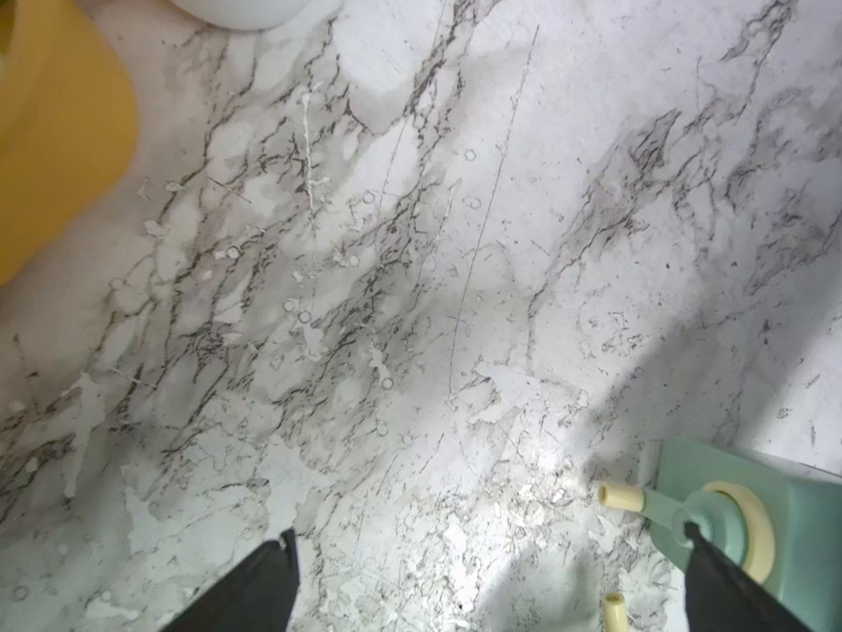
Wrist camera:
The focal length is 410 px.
Prompt: In image terms, is the yellow plastic tub at (1,156) left of the end effector? Reply YES or NO.
Response: YES

Prompt: Along the gripper's pointing direction, would the yellow plastic tub at (1,156) lie beyond a 4 cm advance? Reply YES or NO.
Response: YES

Prompt: Determine the vertical component, in the gripper camera image, of the yellow plastic tub at (1,156)'s offset from the gripper's pointing line. Report lengths in cm.
Response: up by 7.6 cm

